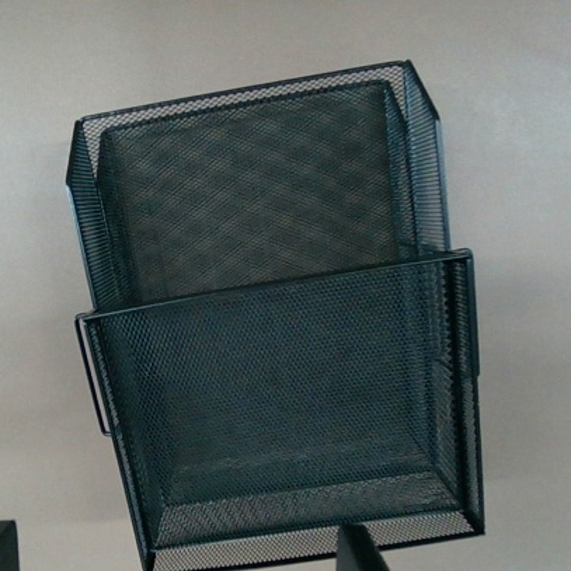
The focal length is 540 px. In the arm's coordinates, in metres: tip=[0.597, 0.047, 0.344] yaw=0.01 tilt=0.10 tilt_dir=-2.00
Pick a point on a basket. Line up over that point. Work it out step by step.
Basket: at (278, 352)
Where the gripper would land: (217, 328)
Error right in the picture ≈ 0.056 m
Error up in the picture ≈ -0.024 m
Picture right, in the arm's axes = (cos(yaw), sin(yaw)) = (cos(0.01), sin(0.01)) = (1.000, 0.010)
Picture up, in the arm's axes = (-sin(yaw), cos(yaw)) = (-0.010, 1.000)
Move = error right · picture right + error up · picture up = 0.056 · (1.000, 0.010) + (-0.024) · (-0.010, 1.000) = (0.056, -0.023) m
Goal = tip + move = (0.597, 0.047) + (0.056, -0.023) = (0.653, 0.024) m
Distance to move = √(0.056² + (-0.023)²) = 0.061 m
Lined up before moving (within 0.02 m)? 0.061 ≥ 0.02, so no
